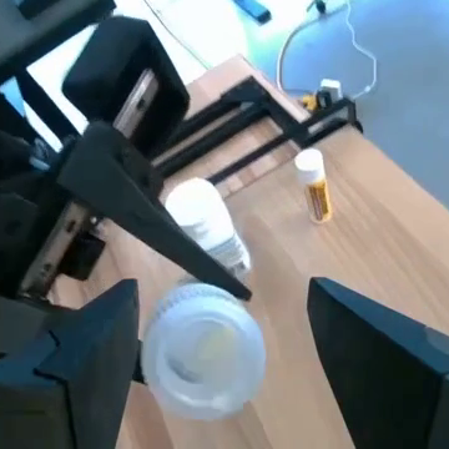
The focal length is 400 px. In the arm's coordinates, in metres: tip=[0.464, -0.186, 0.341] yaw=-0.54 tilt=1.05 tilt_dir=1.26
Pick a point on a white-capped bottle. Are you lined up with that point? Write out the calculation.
White-capped bottle: pixel (198, 346)
Where the gripper would land, going straight down: (231, 294)
Offset right in the image ≈ -0.010 m
Offset up in the image ≈ -0.013 m
Image right, in the arm's axes = (cos(yaw), sin(yaw)) = (cos(-0.54), sin(-0.54)) = (0.858, -0.514)
Image up, in the arm's axes = (-sin(yaw), cos(yaw)) = (0.514, 0.858)
Move = offset right · image right + offset up · image up = -0.010 · (0.858, -0.514) + (-0.013) · (0.514, 0.858) = (-0.015, -0.006) m
Target = tip + move = (0.464, -0.186) + (-0.015, -0.006) = (0.449, -0.192) m
Distance to move = √((-0.015)² + (-0.006)²) = 0.016 m
Lined up (within 0.02 m)? 0.016 < 0.02, so yes
